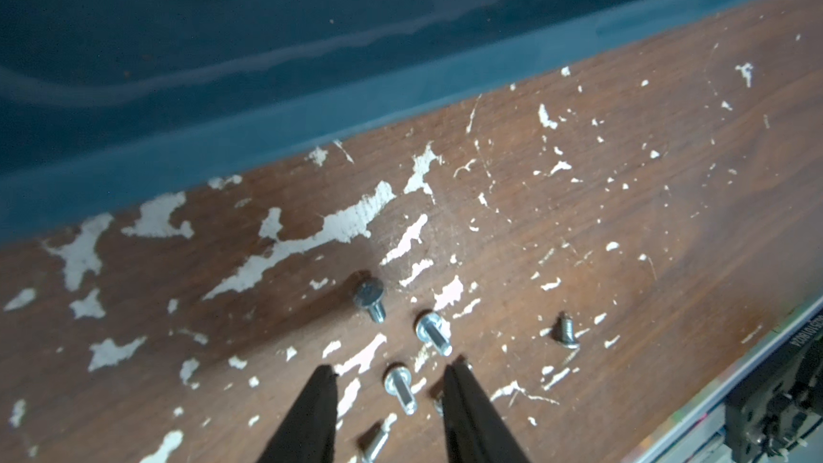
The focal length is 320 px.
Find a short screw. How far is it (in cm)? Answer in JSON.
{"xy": [371, 289], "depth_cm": 11.3}
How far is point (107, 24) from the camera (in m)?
0.077
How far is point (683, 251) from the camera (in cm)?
18.4
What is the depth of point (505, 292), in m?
0.142
